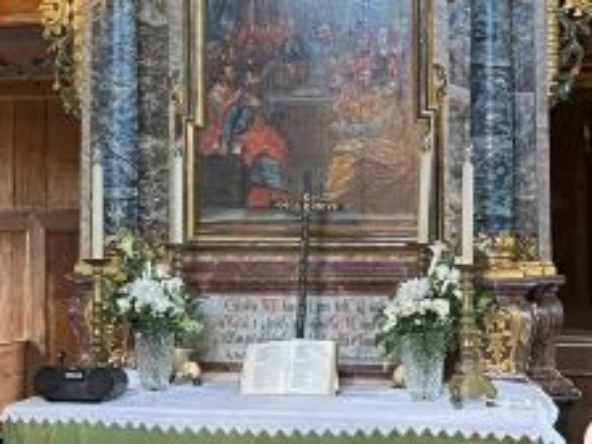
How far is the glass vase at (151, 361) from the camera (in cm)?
582.4
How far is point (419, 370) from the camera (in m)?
5.520
